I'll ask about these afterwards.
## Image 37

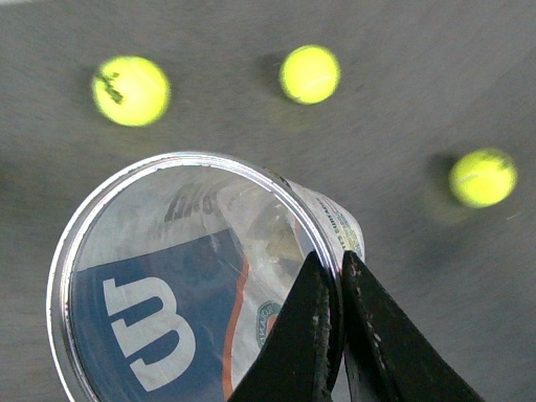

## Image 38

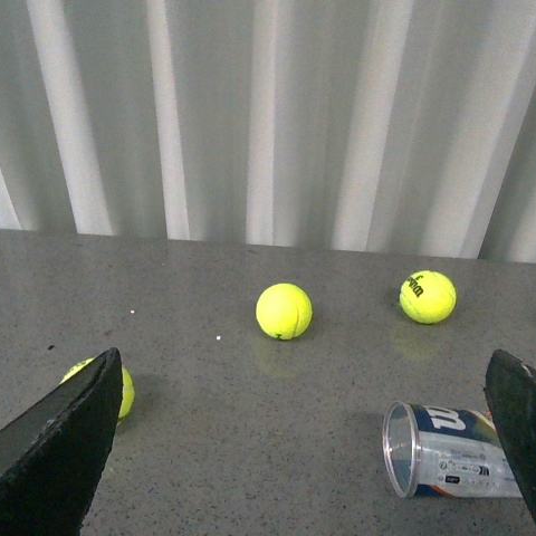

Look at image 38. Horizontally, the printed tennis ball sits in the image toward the right.
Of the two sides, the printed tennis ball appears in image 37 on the left.
